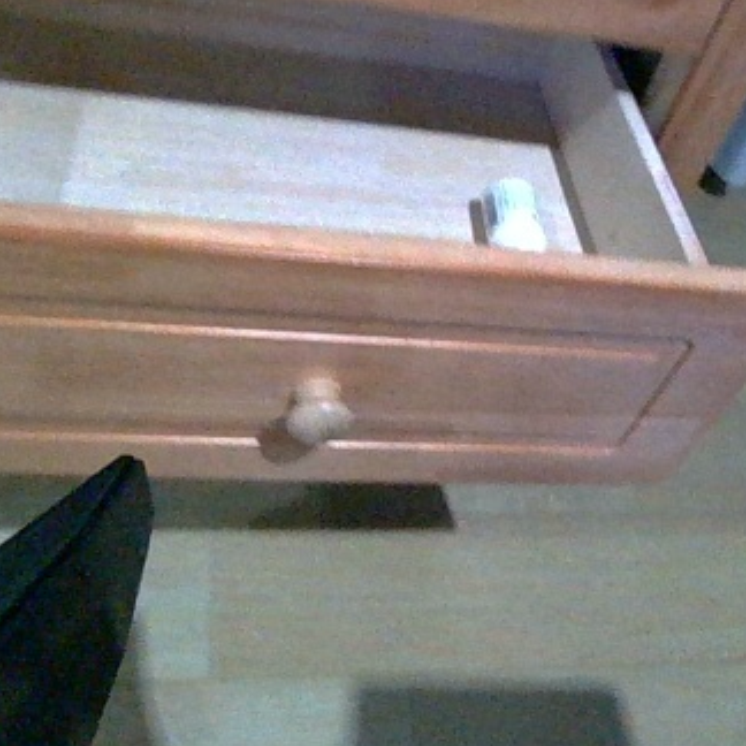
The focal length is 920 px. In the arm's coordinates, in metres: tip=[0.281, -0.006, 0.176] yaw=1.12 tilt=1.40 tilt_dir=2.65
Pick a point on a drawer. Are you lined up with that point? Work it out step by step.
Drawer: at (157, 371)
Going straight down, the gripper lands: below the image
Error right in the image ≈ -0.064 m
Error up in the image ≈ 0.155 m
Image right, in the arm's axes = (cos(yaw), sin(yaw)) = (cos(1.12), sin(1.12)) = (0.436, 0.900)
Image up, in the arm's axes = (-sin(yaw), cos(yaw)) = (-0.900, 0.436)
Move = error right * image right + error up * image up = -0.064 * (0.436, 0.900) + 0.155 * (-0.900, 0.436) = (-0.167, 0.010) m
Target = tip + move = (0.281, -0.006) + (-0.167, 0.010) = (0.114, 0.004) m
Length of the move = sqrt((-0.167)^2 + 0.010^2) = 0.167 m
Lined up (within 0.02 m)? 0.167 >= 0.02, so no
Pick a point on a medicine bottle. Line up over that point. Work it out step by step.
Medicine bottle: at (516, 219)
Going straight down, the gripper lands: below the image
Error right in the image ≈ 0.074 m
Error up in the image ≈ 0.304 m
Image right, in the arm's axes = (cos(yaw), sin(yaw)) = (cos(1.12), sin(1.12)) = (0.436, 0.900)
Image up, in the arm's axes = (-sin(yaw), cos(yaw)) = (-0.900, 0.436)
Move = error right * image right + error up * image up = 0.074 * (0.436, 0.900) + 0.304 * (-0.900, 0.436) = (-0.241, 0.199) m
Target = tip + move = (0.281, -0.006) + (-0.241, 0.199) = (0.040, 0.193) m
Length of the move = sqrt((-0.241)^2 + 0.199^2) = 0.313 m
Lined up to begin with (within 0.02 m)? 0.313 >= 0.02, so no
